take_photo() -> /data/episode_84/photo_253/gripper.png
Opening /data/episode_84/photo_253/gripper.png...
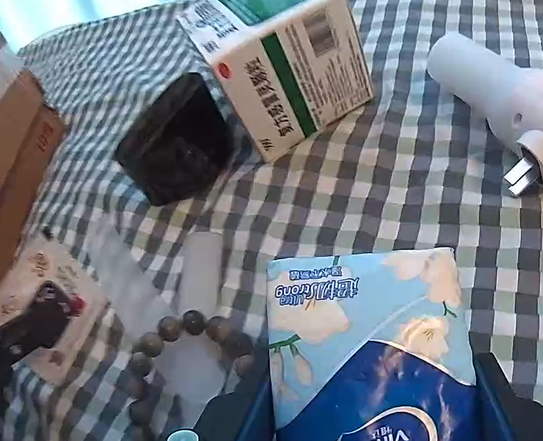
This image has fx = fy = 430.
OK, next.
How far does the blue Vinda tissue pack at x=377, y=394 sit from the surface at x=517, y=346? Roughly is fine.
Close to 83 mm.
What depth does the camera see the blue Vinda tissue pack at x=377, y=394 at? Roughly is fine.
91 mm or so.
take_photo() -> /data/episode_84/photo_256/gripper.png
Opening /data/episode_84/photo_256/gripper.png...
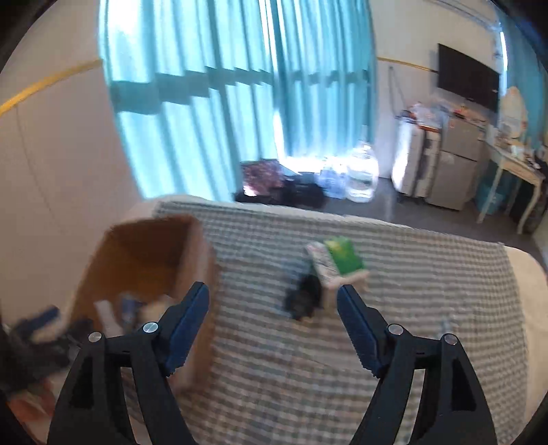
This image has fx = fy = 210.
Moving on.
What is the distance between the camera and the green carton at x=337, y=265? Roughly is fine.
It's roughly 314 mm from the lens.
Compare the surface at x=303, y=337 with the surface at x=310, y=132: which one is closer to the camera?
The surface at x=303, y=337 is closer.
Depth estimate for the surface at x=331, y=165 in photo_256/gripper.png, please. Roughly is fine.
Its depth is about 1612 mm.
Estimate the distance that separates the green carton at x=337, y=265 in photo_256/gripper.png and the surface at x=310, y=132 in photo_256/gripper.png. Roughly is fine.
The distance is about 1888 mm.
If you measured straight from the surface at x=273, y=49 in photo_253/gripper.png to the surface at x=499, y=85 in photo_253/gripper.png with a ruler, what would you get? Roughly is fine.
Looks like 108 mm.
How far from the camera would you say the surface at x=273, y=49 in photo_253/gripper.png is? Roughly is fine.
I'd say 196 mm.
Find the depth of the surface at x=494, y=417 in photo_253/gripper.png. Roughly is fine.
The camera is 75 mm from the surface at x=494, y=417 in photo_253/gripper.png.
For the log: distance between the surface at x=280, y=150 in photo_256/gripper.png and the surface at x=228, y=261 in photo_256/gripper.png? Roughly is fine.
approx 1844 mm
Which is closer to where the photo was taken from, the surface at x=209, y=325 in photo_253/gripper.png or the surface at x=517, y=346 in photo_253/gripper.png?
It looks like the surface at x=517, y=346 in photo_253/gripper.png is nearer.
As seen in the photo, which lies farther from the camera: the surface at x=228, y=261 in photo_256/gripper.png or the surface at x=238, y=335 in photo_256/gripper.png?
The surface at x=228, y=261 in photo_256/gripper.png lies farther out.
